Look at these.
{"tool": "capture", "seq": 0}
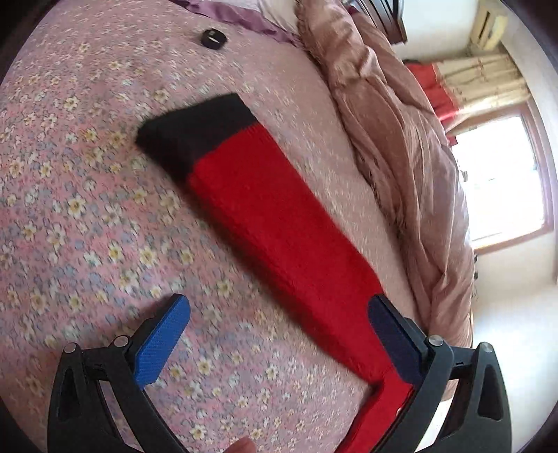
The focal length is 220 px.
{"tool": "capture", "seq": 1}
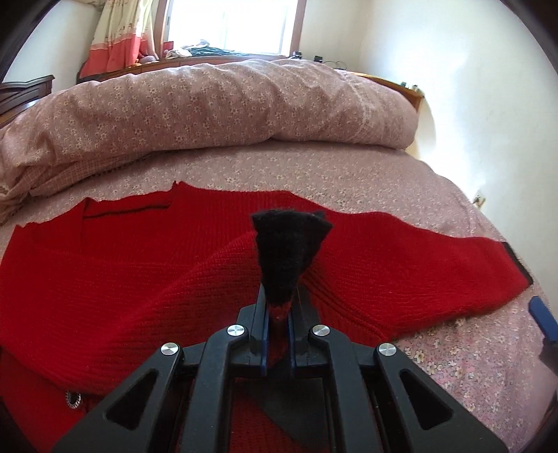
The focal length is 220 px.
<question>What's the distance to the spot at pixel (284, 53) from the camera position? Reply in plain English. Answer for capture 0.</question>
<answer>From where the picture was taken, the spot at pixel (284, 53) is about 0.278m away.</answer>
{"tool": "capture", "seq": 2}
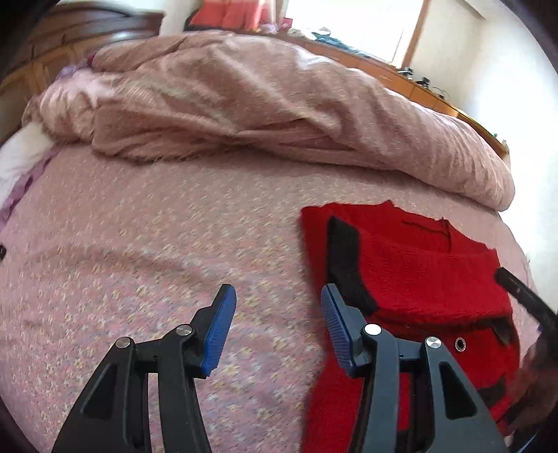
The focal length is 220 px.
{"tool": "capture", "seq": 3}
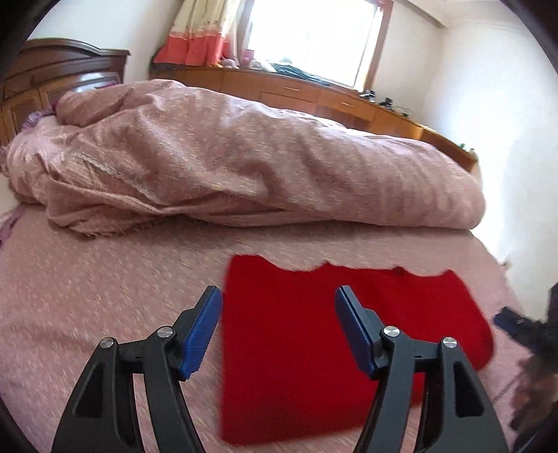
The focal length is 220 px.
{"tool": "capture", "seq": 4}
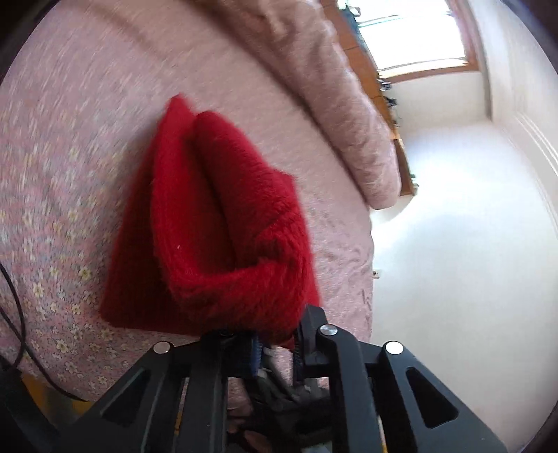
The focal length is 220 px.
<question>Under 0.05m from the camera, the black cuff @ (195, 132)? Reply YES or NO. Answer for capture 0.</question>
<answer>NO</answer>
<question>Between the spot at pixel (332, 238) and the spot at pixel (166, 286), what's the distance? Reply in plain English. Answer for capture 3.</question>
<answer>Measured point to point, the spot at pixel (332, 238) and the spot at pixel (166, 286) are 0.296m apart.</answer>
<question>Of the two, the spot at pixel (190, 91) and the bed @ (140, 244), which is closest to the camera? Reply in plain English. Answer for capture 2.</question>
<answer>Comparing the spot at pixel (190, 91) with the bed @ (140, 244), the nearer to the camera is the bed @ (140, 244).</answer>
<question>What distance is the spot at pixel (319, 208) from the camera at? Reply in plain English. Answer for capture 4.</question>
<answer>The spot at pixel (319, 208) is at a depth of 0.455m.</answer>
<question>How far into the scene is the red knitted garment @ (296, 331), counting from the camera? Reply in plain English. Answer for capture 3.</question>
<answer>The distance from the camera to the red knitted garment @ (296, 331) is 0.226m.</answer>
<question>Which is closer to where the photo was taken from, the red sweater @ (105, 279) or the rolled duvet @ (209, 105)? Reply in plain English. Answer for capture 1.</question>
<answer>Comparing the red sweater @ (105, 279) and the rolled duvet @ (209, 105), the smaller distance from the camera belongs to the red sweater.</answer>
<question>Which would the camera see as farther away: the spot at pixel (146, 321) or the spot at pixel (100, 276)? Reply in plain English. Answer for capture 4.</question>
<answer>Between the spot at pixel (146, 321) and the spot at pixel (100, 276), the one lying at greater depth is the spot at pixel (146, 321).</answer>
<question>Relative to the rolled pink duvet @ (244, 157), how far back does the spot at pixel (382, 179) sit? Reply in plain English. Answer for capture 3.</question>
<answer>The additional distance from the camera to the spot at pixel (382, 179), beyond the rolled pink duvet @ (244, 157), is 0.065m.</answer>
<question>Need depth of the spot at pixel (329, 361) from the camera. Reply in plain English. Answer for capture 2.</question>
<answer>Measured from the camera, the spot at pixel (329, 361) is 0.157m away.</answer>
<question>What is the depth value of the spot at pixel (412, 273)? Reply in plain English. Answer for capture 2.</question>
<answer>The camera is separated from the spot at pixel (412, 273) by 0.212m.</answer>
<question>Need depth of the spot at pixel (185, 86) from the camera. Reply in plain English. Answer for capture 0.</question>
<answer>The spot at pixel (185, 86) has a depth from the camera of 0.129m.</answer>
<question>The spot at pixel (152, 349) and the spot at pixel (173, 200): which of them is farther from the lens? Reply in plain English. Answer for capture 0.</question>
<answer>Between the spot at pixel (152, 349) and the spot at pixel (173, 200), the one lying at greater depth is the spot at pixel (173, 200).</answer>
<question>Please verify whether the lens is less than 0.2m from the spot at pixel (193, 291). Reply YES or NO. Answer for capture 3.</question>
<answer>NO</answer>
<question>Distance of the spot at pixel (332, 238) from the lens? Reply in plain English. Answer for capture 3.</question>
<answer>The spot at pixel (332, 238) has a depth from the camera of 0.394m.</answer>
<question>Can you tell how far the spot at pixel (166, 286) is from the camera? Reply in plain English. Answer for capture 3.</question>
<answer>The spot at pixel (166, 286) lies at roughly 0.252m from the camera.</answer>
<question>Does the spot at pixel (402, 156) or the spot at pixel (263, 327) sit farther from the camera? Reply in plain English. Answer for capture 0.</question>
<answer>Checking the spot at pixel (402, 156) against the spot at pixel (263, 327), the farther from the camera turns out to be the spot at pixel (402, 156).</answer>
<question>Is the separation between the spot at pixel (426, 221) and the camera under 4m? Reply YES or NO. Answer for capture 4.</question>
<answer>YES</answer>
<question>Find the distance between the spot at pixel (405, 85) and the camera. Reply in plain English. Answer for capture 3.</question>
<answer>The camera depth at the spot at pixel (405, 85) is 1.780m.</answer>
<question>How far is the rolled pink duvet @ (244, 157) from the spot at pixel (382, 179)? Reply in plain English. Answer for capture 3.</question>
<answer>Between the rolled pink duvet @ (244, 157) and the spot at pixel (382, 179), the distance is 0.250m.</answer>
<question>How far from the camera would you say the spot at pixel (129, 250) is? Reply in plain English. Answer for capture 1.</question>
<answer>The image puts the spot at pixel (129, 250) at a depth of 0.165m.</answer>
